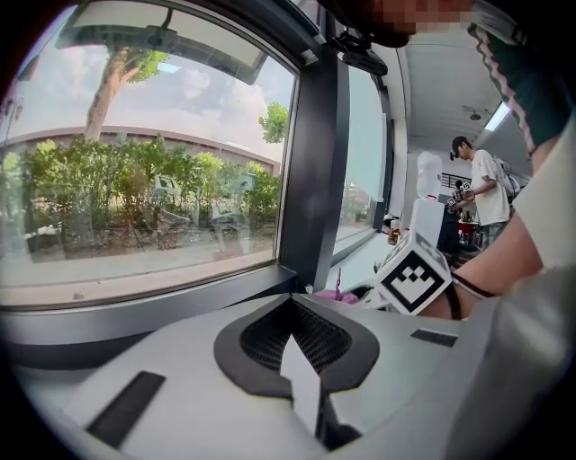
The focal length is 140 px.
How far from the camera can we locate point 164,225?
173 millimetres

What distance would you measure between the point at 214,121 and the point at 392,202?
108.60 inches

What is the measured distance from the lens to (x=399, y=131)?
1797mm

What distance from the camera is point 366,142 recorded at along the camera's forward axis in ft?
2.667

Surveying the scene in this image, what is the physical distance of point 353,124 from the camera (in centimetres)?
59.5

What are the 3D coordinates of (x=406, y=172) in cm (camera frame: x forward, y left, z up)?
(187.8, -208.4, 100.9)

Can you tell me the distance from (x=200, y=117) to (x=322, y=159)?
241mm

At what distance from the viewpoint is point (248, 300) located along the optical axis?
8.49 inches

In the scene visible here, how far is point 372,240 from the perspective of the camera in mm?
1069

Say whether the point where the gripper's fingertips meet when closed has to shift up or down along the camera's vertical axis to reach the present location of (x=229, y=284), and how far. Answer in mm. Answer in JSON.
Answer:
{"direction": "down", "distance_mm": 56}

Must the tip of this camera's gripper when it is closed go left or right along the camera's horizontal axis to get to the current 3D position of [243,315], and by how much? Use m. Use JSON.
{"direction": "left", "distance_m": 0.036}

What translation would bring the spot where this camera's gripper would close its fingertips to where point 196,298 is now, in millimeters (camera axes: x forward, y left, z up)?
(72, 160, -62)

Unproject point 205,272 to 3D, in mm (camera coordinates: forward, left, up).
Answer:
(239, 167, -89)

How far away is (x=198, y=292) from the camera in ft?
0.647

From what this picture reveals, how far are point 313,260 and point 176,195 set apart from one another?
0.285 m

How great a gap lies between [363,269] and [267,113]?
0.601 metres

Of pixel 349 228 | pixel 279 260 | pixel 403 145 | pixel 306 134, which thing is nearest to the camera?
pixel 306 134

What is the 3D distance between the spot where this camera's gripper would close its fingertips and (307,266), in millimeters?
192

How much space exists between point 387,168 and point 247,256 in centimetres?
199.5

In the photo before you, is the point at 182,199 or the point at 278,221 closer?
the point at 182,199

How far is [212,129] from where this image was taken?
19.1 cm

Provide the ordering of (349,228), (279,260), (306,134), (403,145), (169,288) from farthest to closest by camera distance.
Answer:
(403,145), (349,228), (279,260), (306,134), (169,288)

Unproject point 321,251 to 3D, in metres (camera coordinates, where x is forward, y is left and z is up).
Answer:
(0.278, -0.068, -0.048)

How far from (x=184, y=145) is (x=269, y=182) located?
191mm

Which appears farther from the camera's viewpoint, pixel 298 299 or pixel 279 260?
pixel 279 260

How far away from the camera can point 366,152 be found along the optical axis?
0.829 meters

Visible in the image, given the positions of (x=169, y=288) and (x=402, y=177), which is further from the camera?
(x=402, y=177)
